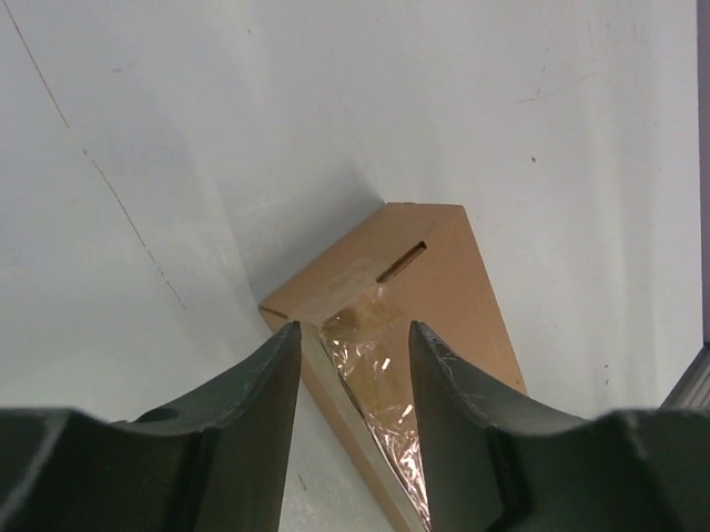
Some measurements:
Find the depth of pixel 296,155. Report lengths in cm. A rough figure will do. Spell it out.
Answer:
Twenty centimetres
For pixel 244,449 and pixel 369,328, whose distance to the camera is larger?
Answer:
Pixel 369,328
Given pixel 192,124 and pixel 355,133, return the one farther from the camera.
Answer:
Pixel 355,133
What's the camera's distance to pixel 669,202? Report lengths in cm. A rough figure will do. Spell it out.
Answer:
Fifty centimetres
